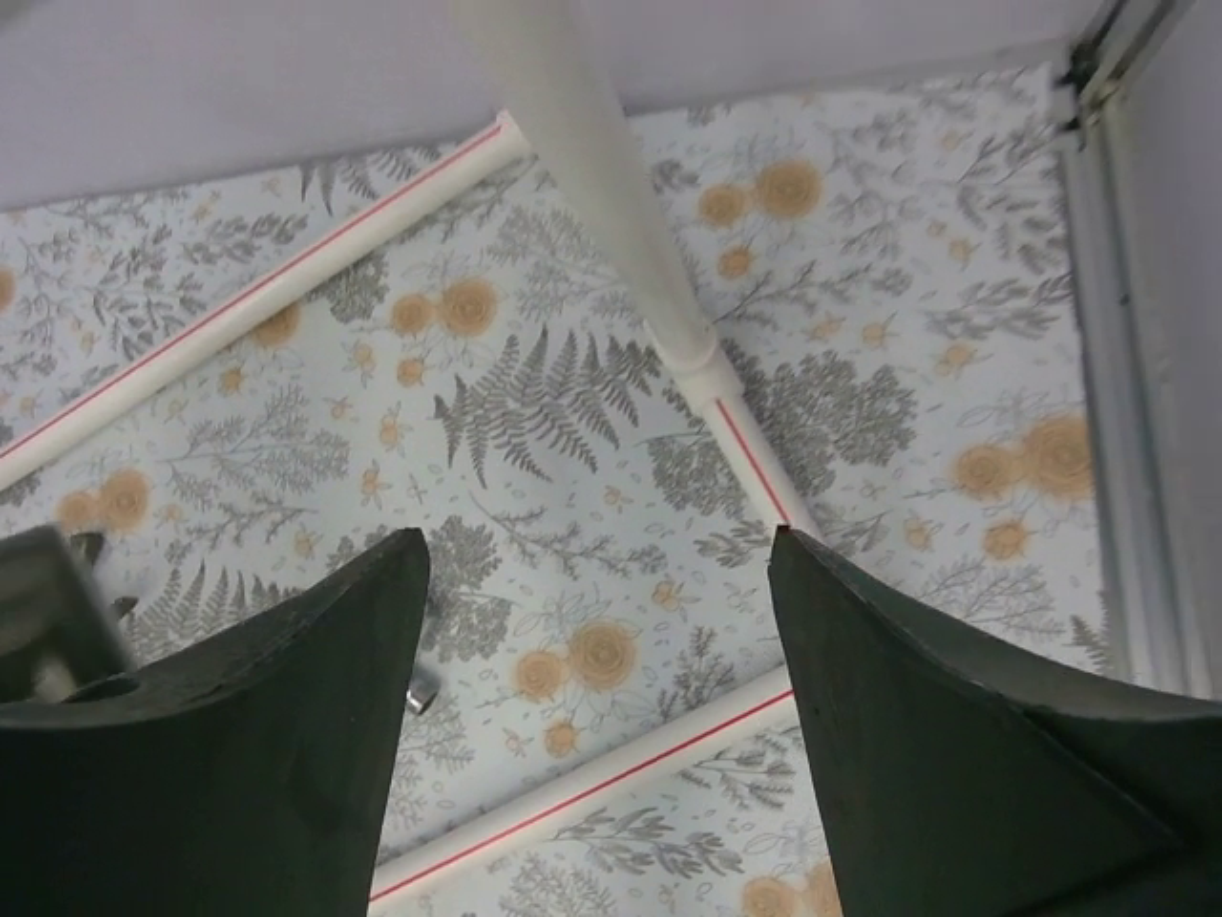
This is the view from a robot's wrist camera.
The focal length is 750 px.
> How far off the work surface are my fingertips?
29.7 cm
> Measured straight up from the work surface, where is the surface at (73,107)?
8.4 cm
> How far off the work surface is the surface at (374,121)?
2.2 cm
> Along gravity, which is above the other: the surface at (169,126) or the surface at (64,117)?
the surface at (64,117)
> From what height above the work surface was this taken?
44.3 cm
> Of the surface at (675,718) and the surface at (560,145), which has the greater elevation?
the surface at (560,145)
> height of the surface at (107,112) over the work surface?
7.5 cm
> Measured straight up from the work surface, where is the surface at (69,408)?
1.7 cm
